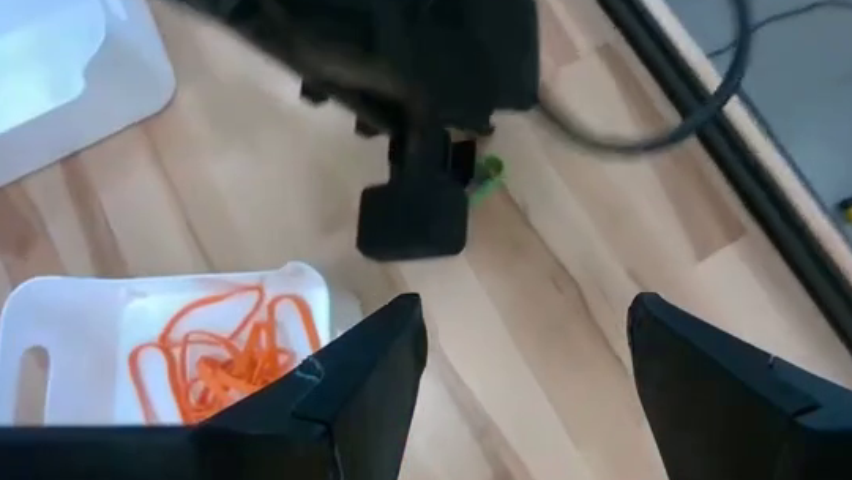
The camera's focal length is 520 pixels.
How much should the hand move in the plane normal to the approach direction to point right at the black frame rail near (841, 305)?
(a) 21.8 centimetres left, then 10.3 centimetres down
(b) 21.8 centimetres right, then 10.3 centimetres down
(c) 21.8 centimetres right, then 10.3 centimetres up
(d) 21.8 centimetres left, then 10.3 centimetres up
b
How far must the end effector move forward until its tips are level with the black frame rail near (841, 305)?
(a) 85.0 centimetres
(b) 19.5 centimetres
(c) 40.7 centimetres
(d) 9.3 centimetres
b
